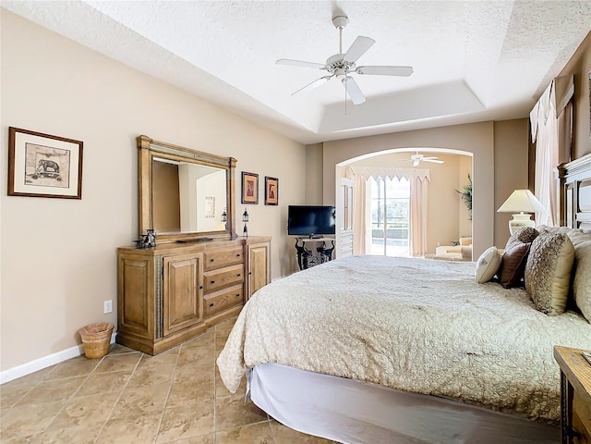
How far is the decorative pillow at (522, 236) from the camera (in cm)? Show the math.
Endpoints: (507, 241), (539, 233)
Real span: about 22.0 cm
Apparent span = sqrt((539 - 507)^2 + (241 - 233)^2) = 33 px
Focal length: about 300 px
Depth = focal length * real span / apparent span = 300 * 22.0 / 33 = 200.0 cm
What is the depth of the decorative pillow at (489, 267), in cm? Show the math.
Endpoints: (496, 247), (476, 282)
Real span: about 25.9 cm
Apparent span = sqrt((496 - 476)^2 + (282 - 247)^2) = 40 px
Depth = focal length * real span / apparent span = 300 * 25.9 / 40 = 194.2 cm
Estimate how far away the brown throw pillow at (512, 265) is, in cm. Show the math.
Endpoints: (519, 241), (506, 288)
Real span: about 29.6 cm
Apparent span = sqrt((519 - 506)^2 + (288 - 241)^2) = 49 px
Depth = focal length * real span / apparent span = 300 * 29.6 / 49 = 181.2 cm
